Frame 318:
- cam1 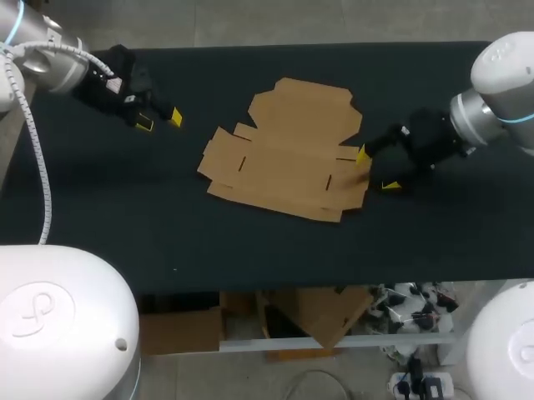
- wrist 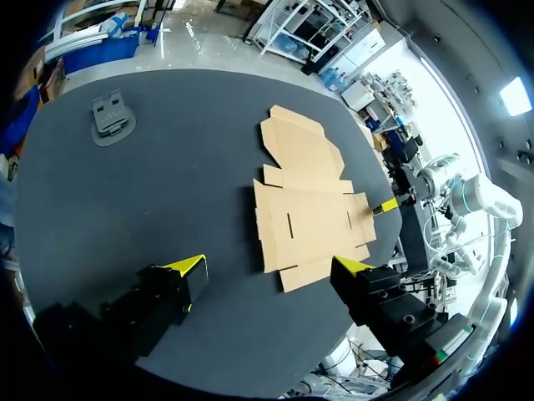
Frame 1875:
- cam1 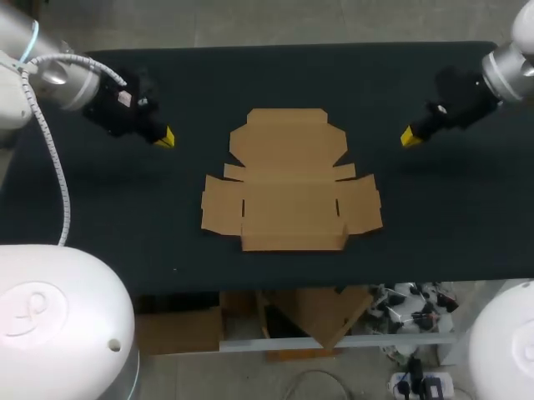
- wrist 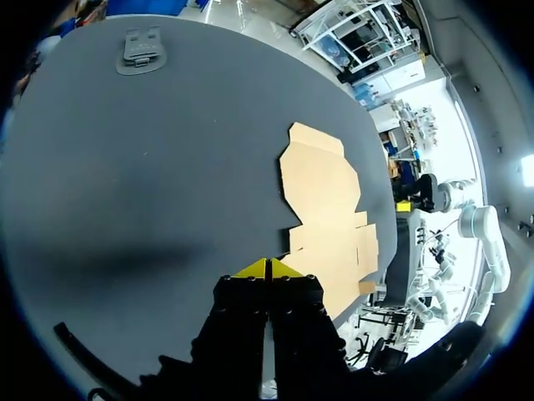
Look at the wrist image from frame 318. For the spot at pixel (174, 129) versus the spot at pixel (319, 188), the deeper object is the spot at pixel (319, 188).
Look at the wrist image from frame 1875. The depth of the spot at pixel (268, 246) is twenty-two centimetres.
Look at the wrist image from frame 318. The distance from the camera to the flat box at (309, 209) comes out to thirty-three centimetres.
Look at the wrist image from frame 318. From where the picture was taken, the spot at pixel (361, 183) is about fifty centimetres away.
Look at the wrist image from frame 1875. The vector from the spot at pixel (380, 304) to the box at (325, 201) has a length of one hundred forty-eight centimetres.
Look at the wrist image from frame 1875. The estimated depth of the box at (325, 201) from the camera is thirty-one centimetres.
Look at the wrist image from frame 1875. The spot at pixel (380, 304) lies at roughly one hundred eight centimetres from the camera.
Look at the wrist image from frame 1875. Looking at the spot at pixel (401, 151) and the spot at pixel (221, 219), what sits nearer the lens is the spot at pixel (221, 219).
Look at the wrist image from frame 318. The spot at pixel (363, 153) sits sixty-two centimetres from the camera.
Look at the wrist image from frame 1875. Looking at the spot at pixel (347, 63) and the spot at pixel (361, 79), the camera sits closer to the spot at pixel (347, 63).
